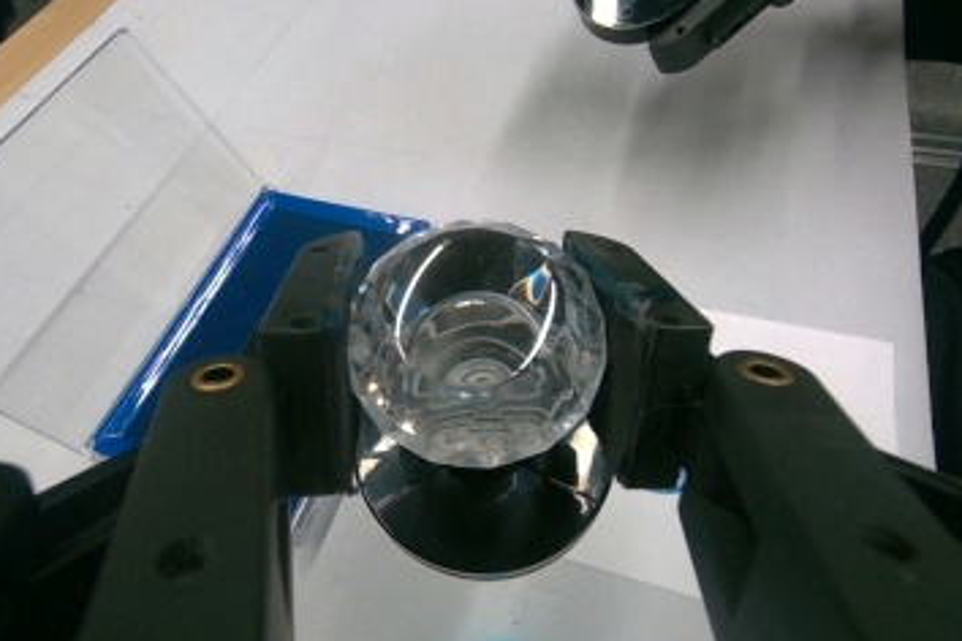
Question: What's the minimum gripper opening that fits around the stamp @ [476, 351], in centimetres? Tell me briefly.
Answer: To fit around the stamp @ [476, 351], the fingers should spread 4 cm.

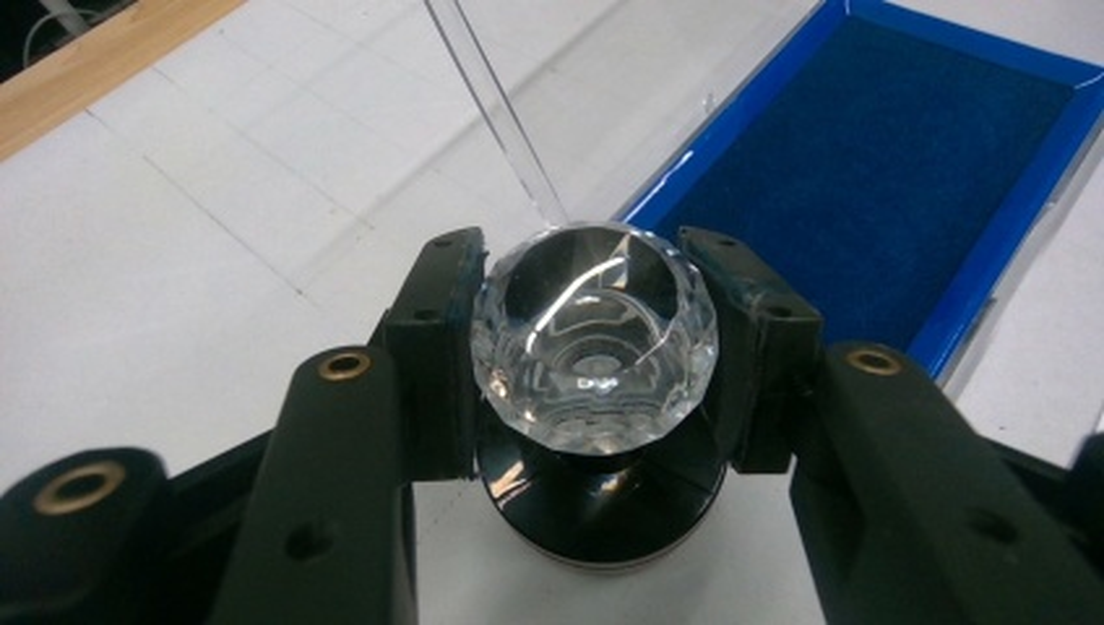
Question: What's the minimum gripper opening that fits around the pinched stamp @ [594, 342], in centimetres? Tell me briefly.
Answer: To fit around the pinched stamp @ [594, 342], the fingers should spread 4 cm.

